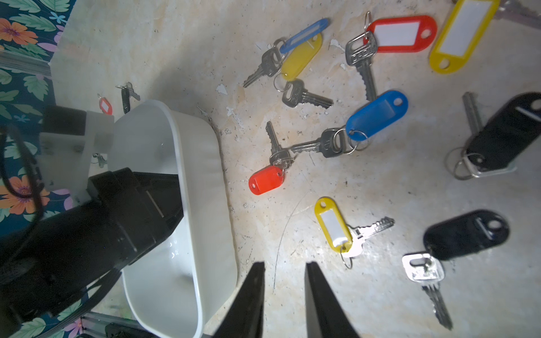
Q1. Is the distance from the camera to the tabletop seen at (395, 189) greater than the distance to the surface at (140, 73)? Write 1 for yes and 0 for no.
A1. 0

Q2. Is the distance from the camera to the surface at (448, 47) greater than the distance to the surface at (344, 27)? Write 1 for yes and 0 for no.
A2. 0

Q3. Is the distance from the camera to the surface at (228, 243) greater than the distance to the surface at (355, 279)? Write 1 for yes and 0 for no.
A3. 1

